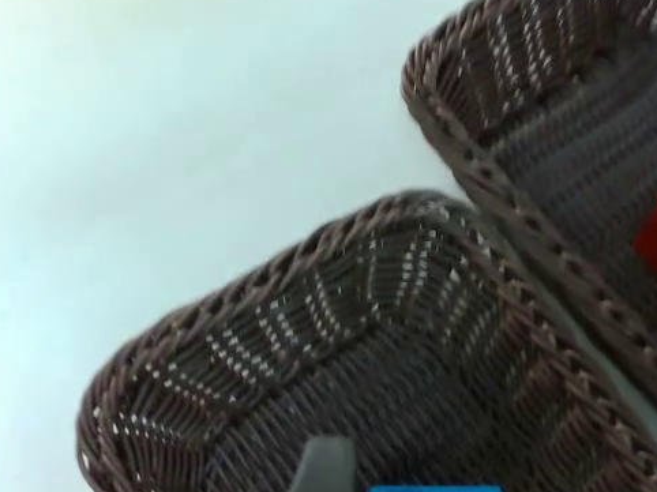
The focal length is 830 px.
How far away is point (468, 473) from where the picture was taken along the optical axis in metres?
0.367

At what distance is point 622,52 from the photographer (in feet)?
1.477

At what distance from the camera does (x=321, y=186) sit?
17.18 inches

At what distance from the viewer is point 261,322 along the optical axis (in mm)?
357

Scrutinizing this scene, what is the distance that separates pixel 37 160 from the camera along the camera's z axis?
0.442 m

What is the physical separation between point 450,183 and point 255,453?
0.565 feet

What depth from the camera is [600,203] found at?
0.414 m

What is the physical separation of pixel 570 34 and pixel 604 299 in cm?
15.8

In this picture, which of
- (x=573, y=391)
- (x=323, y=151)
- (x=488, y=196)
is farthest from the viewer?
(x=323, y=151)

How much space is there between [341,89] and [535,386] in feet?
0.651

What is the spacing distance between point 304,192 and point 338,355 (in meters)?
0.095

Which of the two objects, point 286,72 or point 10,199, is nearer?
point 10,199

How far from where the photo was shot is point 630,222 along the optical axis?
40.9 cm

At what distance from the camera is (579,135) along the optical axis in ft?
1.410

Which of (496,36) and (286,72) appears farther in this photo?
(286,72)

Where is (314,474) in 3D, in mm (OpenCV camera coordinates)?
(-2, 28, 101)

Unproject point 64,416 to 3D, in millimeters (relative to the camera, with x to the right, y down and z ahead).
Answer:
(-124, 80, 388)

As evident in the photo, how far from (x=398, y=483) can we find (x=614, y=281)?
0.140m

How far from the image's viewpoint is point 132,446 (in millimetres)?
330

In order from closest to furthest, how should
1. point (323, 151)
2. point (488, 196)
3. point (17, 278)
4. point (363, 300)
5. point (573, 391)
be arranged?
point (573, 391) → point (488, 196) → point (363, 300) → point (17, 278) → point (323, 151)

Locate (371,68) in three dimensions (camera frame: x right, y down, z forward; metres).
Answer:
(0.024, -0.099, 0.465)

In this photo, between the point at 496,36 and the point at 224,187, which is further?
the point at 224,187

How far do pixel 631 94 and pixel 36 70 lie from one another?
32.1cm
